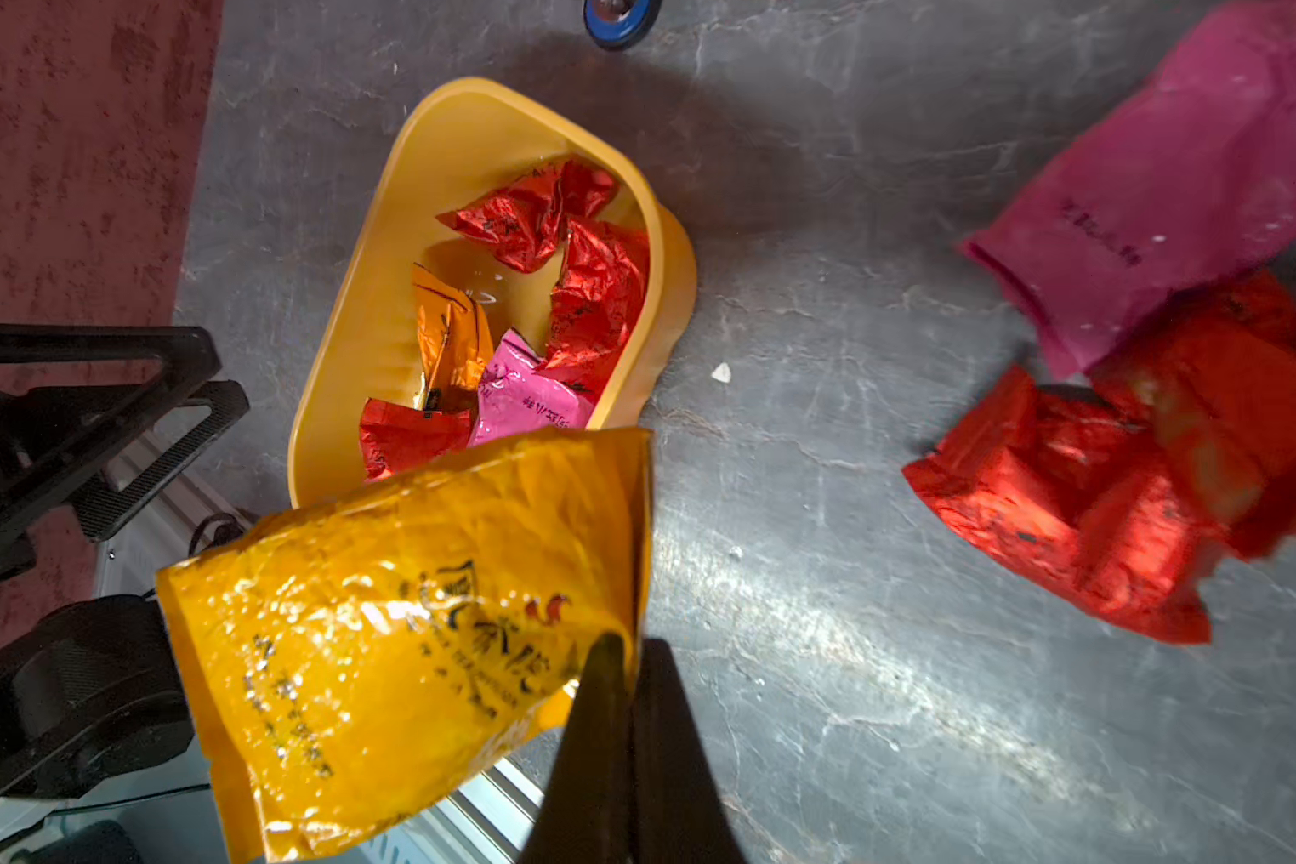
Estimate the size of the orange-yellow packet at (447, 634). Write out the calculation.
Actual span ~ 7.8 cm
Edge pixels: (196, 723), (649, 564)
Span in the image = sqrt((649 - 196)**2 + (723 - 564)**2) = 480 px
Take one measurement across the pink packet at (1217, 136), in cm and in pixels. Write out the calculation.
Actual span ~ 6.3 cm
Edge pixels: (1169, 57), (1284, 246)
Span in the image = sqrt((1284 - 1169)**2 + (246 - 57)**2) = 221 px
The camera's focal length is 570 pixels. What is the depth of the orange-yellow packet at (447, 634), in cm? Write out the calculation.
Distance from the camera = focal length * actual span / span in the image = 570 * 7.8 / 480 = 9.3 cm
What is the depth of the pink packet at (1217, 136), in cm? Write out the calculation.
Distance from the camera = focal length * actual span / span in the image = 570 * 6.3 / 221 = 16.2 cm
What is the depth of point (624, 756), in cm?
7.1
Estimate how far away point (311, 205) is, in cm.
41.9
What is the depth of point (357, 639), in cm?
8.5
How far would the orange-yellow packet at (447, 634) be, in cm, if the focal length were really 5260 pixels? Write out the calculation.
Distance from the camera = focal length * actual span / span in the image = 5260 * 7.8 / 480 = 85.5 cm
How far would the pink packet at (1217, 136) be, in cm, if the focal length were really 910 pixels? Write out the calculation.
Distance from the camera = focal length * actual span / span in the image = 910 * 6.3 / 221 = 25.9 cm
